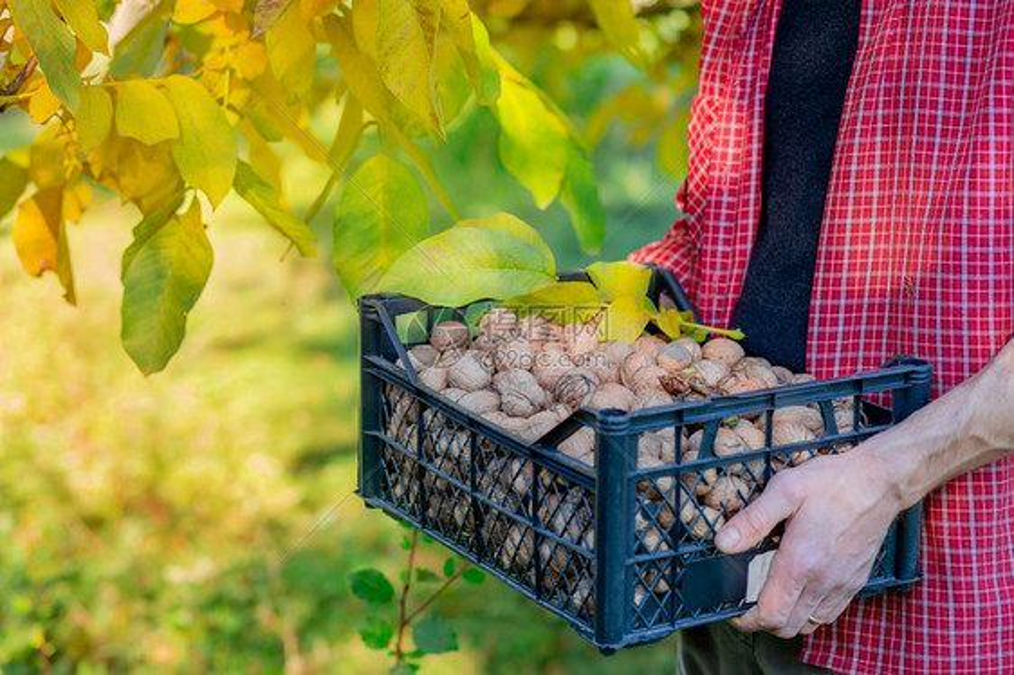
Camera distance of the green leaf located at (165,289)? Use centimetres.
151.4cm
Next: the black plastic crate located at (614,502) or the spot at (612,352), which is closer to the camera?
the black plastic crate located at (614,502)
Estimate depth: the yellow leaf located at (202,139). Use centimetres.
141.9cm
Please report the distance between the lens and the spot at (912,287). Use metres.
1.479m
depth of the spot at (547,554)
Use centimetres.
131.9cm
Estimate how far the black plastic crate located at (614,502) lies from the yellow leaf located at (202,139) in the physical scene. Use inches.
16.9in
